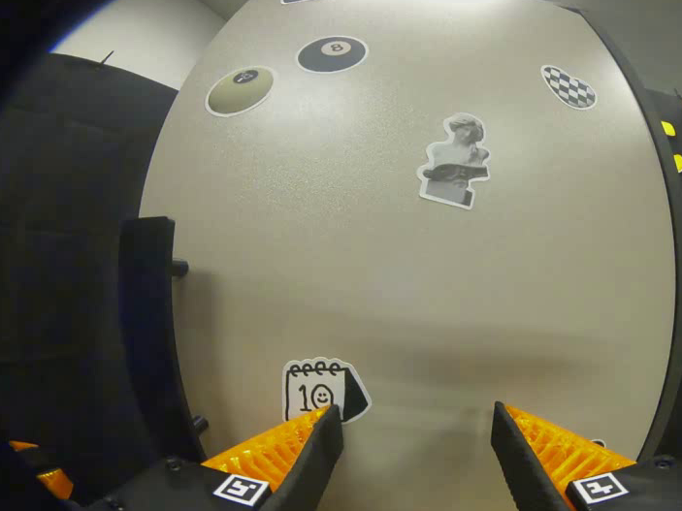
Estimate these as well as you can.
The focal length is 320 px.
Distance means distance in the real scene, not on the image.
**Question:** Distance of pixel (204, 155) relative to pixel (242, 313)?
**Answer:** Estimated: 4.3 in.

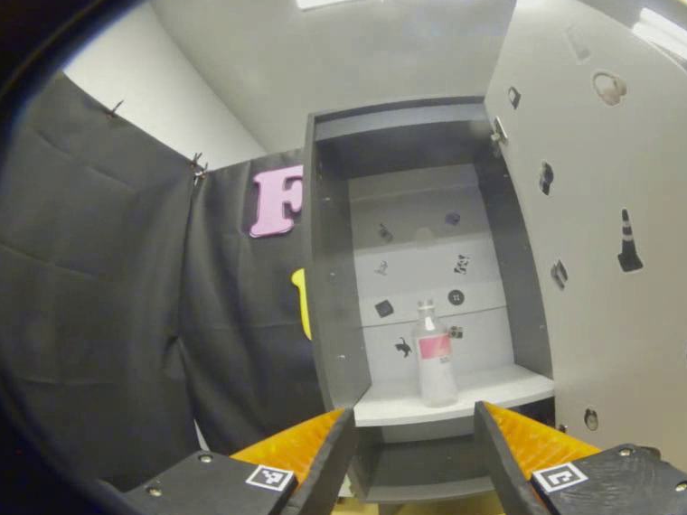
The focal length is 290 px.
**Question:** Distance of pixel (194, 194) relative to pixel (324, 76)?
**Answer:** Estimated: 60.6 in.

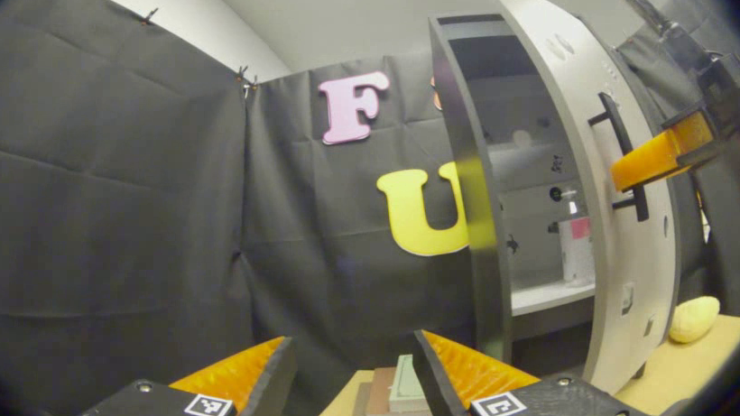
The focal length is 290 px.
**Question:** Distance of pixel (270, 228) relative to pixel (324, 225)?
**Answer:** Estimated: 8.1 in.

